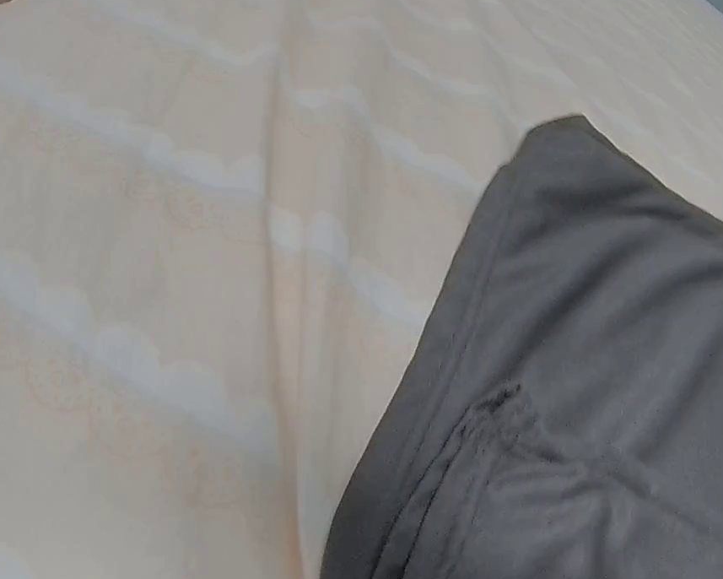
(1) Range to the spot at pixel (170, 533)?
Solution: Approx. 0.115 meters
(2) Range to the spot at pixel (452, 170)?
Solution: Approx. 0.210 meters
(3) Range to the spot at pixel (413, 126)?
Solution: Approx. 0.226 meters
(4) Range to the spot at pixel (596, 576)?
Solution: Approx. 0.110 meters
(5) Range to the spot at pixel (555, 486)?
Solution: Approx. 0.127 meters
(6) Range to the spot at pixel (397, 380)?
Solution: Approx. 0.147 meters
